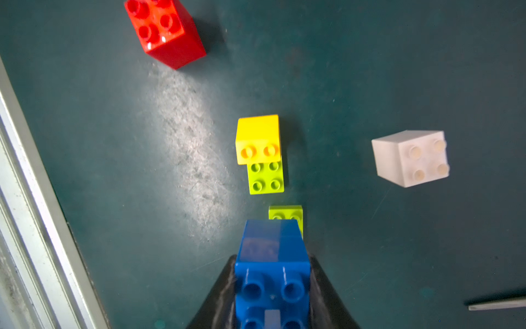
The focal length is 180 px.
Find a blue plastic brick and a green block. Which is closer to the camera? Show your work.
Blue plastic brick: pixel (272, 264), depth ≈ 7.8 cm
Green block: pixel (265, 174), depth ≈ 16.2 cm
Compare the depths: 7.8 < 16.2
Closer: blue plastic brick
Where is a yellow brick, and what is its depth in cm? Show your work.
Position in the image: (258, 144)
Edges: (255, 116), (259, 163)
Size in pixels = √((259 − 255)² + (163 − 116)²) = 47 px
Real size ≈ 3.7 cm
Distance from the camera = focal length × real size ÷ size in pixels = 180 × 3.7 ÷ 47 = 14.2 cm
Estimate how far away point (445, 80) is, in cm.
16.6
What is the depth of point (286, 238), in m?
0.097
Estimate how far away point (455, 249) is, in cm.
18.4
